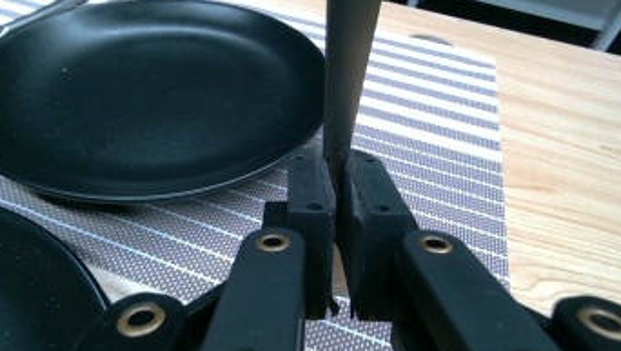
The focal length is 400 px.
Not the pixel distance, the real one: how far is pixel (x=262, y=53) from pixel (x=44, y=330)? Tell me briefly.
approx 22.0 cm
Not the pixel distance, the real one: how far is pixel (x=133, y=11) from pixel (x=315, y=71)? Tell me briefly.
approx 15.4 cm
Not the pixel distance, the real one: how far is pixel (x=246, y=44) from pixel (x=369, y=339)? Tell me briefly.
approx 22.2 cm
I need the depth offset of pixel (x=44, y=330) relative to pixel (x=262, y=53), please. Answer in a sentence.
Depth difference is -16.2 cm.
